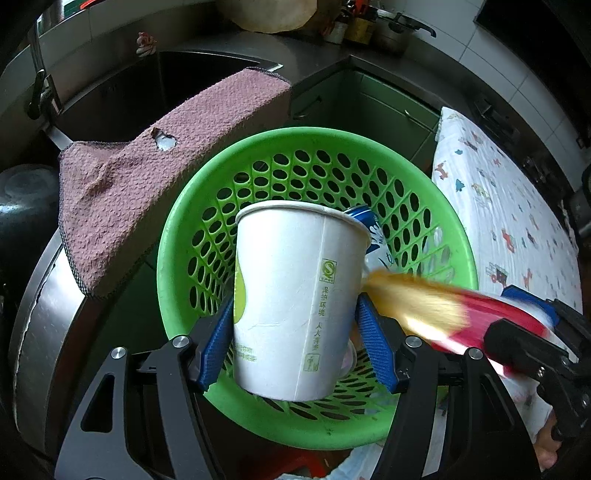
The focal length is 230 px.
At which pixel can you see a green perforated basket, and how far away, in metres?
(314, 137), 0.212 metres

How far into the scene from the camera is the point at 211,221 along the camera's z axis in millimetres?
183

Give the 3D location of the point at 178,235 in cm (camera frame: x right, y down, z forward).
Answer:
(-8.0, -0.2, 13.9)

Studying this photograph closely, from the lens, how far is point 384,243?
0.759 ft

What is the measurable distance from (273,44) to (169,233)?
22.39 inches

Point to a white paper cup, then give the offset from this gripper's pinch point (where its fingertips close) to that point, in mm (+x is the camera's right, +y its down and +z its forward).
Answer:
[295,295], offset (-1, -13, -44)

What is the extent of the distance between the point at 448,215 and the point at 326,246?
18.0 cm

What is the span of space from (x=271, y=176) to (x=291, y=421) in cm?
21.5

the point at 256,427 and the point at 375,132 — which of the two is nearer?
the point at 256,427

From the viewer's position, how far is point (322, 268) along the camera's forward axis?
0.090 m

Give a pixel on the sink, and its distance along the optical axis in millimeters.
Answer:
(147,85), 383 millimeters

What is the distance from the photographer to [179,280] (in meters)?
0.130

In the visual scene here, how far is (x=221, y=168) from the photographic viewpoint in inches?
6.77

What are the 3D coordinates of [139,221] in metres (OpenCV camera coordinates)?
(-0.137, -0.015, 0.164)

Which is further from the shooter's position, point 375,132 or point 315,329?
point 375,132

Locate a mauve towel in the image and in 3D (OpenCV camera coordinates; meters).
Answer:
(147,166), at (-0.151, -0.073, 0.186)

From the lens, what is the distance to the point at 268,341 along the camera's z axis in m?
0.083

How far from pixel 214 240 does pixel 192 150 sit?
9.7 cm

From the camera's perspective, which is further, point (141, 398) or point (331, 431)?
point (331, 431)

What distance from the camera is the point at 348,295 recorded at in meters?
0.097

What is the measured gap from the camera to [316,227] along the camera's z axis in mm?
92
